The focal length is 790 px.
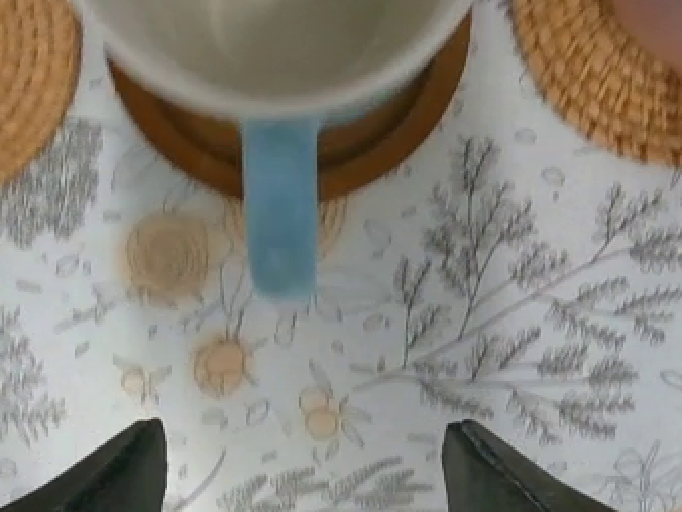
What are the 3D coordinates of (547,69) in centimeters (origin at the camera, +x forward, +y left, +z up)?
(24.6, -6.2, 5.5)

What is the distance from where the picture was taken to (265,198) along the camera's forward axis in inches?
5.91

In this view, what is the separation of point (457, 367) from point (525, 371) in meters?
0.022

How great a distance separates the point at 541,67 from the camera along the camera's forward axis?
0.810 ft

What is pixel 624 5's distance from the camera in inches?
8.94

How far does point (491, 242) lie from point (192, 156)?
0.096m

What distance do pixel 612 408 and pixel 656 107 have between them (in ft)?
0.309

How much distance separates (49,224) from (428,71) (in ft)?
0.422

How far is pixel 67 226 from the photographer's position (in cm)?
25.4

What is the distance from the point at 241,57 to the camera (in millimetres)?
242

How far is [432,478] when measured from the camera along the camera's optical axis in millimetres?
258

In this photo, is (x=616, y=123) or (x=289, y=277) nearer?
(x=289, y=277)

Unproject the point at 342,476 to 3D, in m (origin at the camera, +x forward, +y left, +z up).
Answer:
(0.258, 0.000, -0.074)

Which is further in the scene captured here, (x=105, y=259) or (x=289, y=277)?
(x=105, y=259)

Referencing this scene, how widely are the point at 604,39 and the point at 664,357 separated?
100 millimetres

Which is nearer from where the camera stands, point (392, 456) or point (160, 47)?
point (160, 47)

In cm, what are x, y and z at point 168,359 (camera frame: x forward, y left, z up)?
(25.6, 5.7, -3.4)

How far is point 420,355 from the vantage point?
25.5 centimetres

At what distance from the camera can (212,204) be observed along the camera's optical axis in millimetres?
253

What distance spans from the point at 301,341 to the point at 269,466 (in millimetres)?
44

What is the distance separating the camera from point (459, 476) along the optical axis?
5.39 inches
